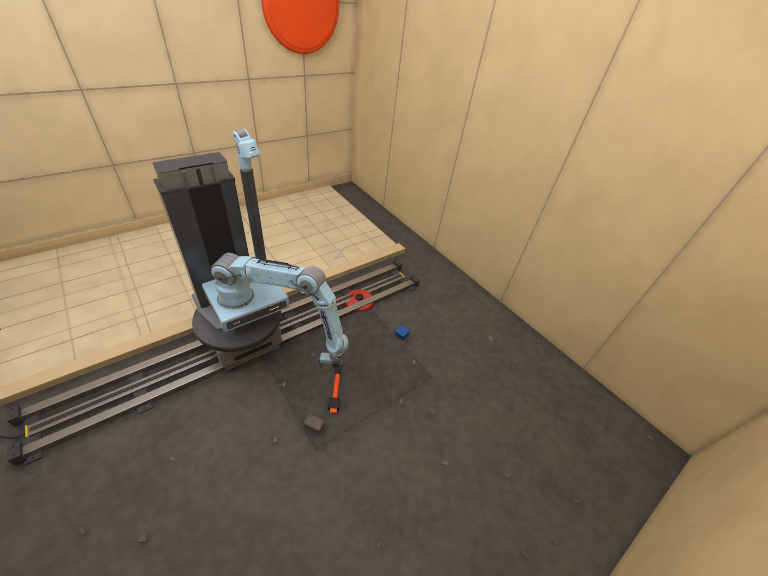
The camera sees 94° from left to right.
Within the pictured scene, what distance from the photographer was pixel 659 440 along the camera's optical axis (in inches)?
74.19

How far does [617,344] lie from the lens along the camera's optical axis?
6.372ft

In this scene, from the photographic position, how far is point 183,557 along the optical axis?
133.9cm

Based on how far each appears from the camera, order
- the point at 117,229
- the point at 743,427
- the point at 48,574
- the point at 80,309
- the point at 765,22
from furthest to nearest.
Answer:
1. the point at 117,229
2. the point at 80,309
3. the point at 743,427
4. the point at 48,574
5. the point at 765,22

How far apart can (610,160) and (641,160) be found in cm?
12.7

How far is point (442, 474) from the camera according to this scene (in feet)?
5.41

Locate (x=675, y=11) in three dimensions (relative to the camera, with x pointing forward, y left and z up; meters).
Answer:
(1.324, -1.068, 1.013)

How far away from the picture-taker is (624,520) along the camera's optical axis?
158.7 centimetres

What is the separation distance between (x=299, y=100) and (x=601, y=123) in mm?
2162

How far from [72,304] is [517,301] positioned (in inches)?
107.21

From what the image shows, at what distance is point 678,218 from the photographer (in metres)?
1.53

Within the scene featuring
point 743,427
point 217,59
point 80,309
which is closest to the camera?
point 743,427

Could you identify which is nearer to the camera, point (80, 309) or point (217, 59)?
point (80, 309)

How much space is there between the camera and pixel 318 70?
2.78m

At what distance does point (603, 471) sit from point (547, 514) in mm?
393

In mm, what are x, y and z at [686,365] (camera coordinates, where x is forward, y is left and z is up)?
(1703, -1425, -365)

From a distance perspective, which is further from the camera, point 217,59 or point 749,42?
point 217,59

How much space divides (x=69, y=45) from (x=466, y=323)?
107.35 inches

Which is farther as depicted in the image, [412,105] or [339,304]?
[412,105]

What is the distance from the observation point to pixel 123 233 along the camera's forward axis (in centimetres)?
262.8

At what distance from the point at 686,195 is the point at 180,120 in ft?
9.47

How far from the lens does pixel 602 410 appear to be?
6.497ft

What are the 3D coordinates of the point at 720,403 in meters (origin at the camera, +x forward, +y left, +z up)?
(1.643, -1.529, -0.525)
